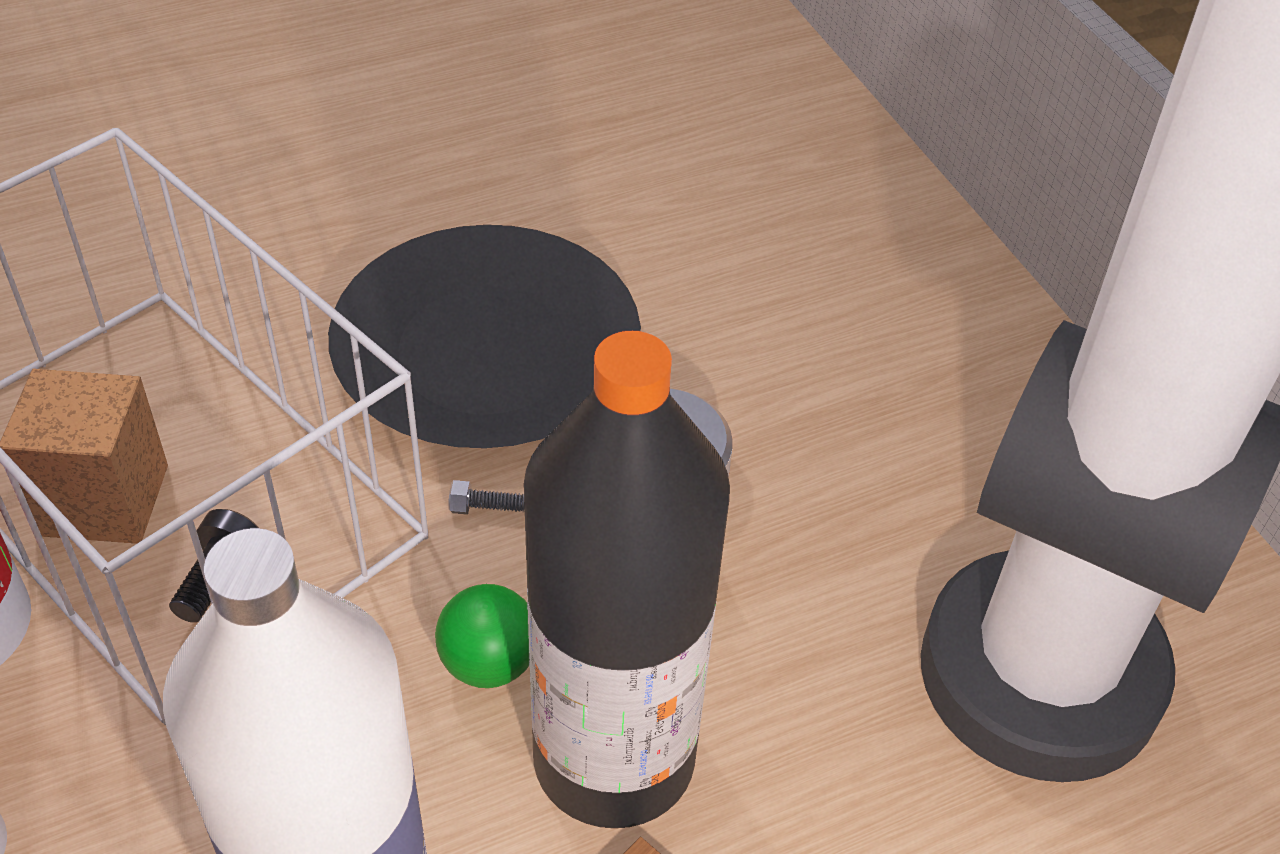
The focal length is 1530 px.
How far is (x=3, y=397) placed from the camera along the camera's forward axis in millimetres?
978

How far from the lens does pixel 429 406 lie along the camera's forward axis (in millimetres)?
978

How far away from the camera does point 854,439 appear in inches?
38.60

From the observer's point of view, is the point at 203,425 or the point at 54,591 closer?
the point at 54,591

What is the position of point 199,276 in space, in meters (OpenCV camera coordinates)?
(-0.304, -0.104, 1.056)

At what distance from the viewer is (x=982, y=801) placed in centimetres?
81.7

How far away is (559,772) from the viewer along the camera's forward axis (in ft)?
2.54

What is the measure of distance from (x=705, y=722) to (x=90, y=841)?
32.7 cm

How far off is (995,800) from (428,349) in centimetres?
45.8

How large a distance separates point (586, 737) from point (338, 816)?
0.568 feet

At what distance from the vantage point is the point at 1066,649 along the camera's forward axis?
77.9cm

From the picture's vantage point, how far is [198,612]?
0.85 metres

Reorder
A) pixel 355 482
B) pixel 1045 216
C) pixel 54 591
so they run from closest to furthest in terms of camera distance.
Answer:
1. pixel 54 591
2. pixel 355 482
3. pixel 1045 216

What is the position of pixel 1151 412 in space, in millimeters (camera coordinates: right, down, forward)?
(210, -6, 628)

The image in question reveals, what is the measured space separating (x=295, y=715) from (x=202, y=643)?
0.04 m

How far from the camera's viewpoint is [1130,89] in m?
0.93

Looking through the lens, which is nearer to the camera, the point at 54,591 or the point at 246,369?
the point at 54,591

